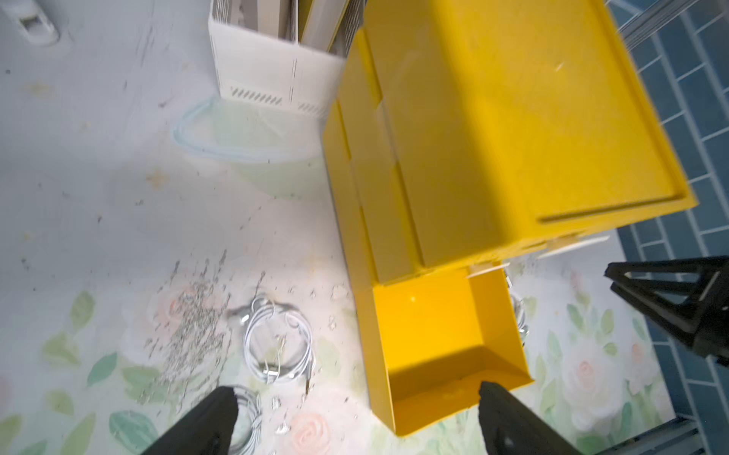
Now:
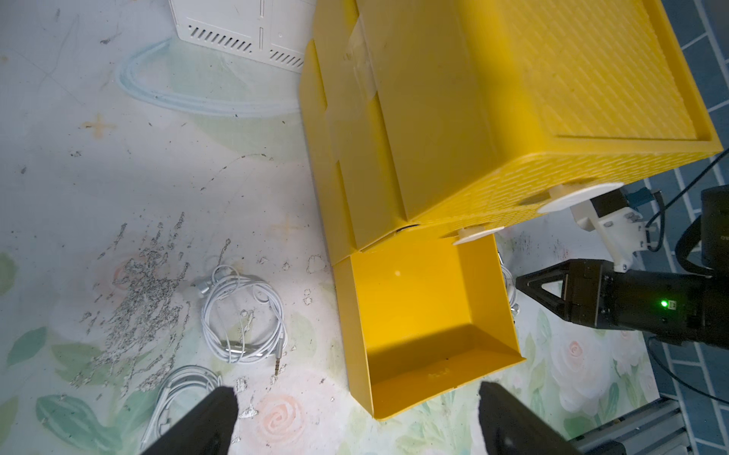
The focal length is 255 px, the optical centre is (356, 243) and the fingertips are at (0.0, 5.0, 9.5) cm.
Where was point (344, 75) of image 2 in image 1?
[367, 139]
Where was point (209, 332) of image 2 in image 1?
[249, 355]
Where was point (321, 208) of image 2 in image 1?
[343, 241]
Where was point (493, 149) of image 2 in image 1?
[495, 234]
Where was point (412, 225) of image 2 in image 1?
[430, 271]
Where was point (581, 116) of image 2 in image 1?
[565, 196]
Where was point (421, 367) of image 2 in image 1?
[437, 386]
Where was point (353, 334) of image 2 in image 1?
[374, 355]
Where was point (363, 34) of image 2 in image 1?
[386, 117]
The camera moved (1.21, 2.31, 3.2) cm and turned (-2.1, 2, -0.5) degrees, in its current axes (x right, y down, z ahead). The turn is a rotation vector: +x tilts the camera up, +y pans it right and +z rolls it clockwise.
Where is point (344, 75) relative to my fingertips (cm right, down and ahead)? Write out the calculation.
Match in image 1: (367, 139)
Lens distortion: small
Without the rotation = (367, 139) rotated by (2.1, -2, 0.5) degrees = (359, 128)
Parallax in y = 128 - 75 = 53 px
Pixels from centre = 128 - 243 = -115 px
Depth = (focal length * move down - pixels from centre * move ahead) / parallax = (255 * 2.31 - (-115) * 3.2) / 53 = (589.05 - (-368)) / 53 = 957.05 / 53 = 18.1 cm
Right of the camera: about -0.9 cm
Down from the camera: about -11.2 cm
Offset = (right, down, depth) - fingertips = (-0.9, -11.2, 18.1) - (0.0, 5.0, 9.5) = (-0.9, -16.2, 8.6) cm
Would closing now pinch that exact spot? no
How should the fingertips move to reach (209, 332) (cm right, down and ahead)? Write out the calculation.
Match in image 1: (249, 355)
Lens distortion: small
Without the rotation = (249, 355) rotated by (2.1, -2, 0.5) degrees = (239, 345)
Parallax in x = 239 - 209 = 30 px
Pixels from centre = 239 - 356 = -117 px
Depth = (focal length * move right - pixels from centre * move ahead) / parallax = (255 * 1.21 - (-117) * 3.2) / 30 = (308.55 - (-374.4)) / 30 = 682.95 / 30 = 22.8 cm
Right of the camera: about -13.1 cm
Down from the camera: about 7.4 cm
Offset = (right, down, depth) - fingertips = (-13.1, 7.4, 22.8) - (0.0, 5.0, 9.5) = (-13.1, 2.4, 13.3) cm
Would closing now pinch that exact spot? no
